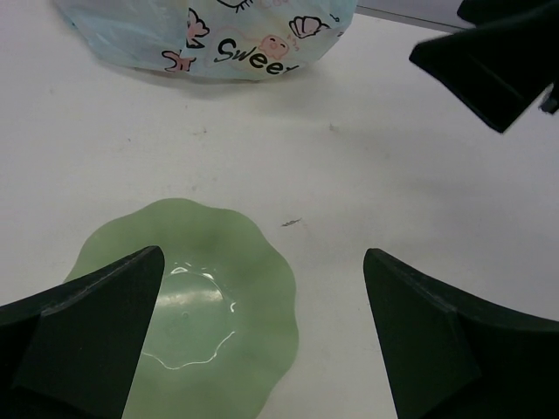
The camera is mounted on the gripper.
1. Depth-wise, which is further back, the spot at (246, 246) or the spot at (160, 134)? Reply in plain English.
Between the spot at (246, 246) and the spot at (160, 134), the greater distance from the camera belongs to the spot at (160, 134).
2. Need depth of the spot at (77, 241) from the camera. In centimeters, please. Reply in plain English.
The camera is separated from the spot at (77, 241) by 37.1 cm.
3. Which object has the greater depth, the spot at (381, 361) or the spot at (379, 46)? Reply in plain English.
For the spot at (381, 361) versus the spot at (379, 46), the deeper object is the spot at (379, 46).
4. what depth is the spot at (512, 226) at
In centimeters, please. Reply in plain English.
The scene depth at the spot at (512, 226) is 53.0 cm.
5. In three-dimensional space, how far apart are the spot at (416, 136) and the spot at (512, 226) in centimeters? Reply in plain English.
The spot at (512, 226) lies at a distance from the spot at (416, 136) of about 20.6 cm.
6. Next, the distance between the spot at (160, 134) and the spot at (381, 361). In centimeters, please. Reply in plain English.
Taking depth into account, the spot at (160, 134) and the spot at (381, 361) are 39.2 cm apart.
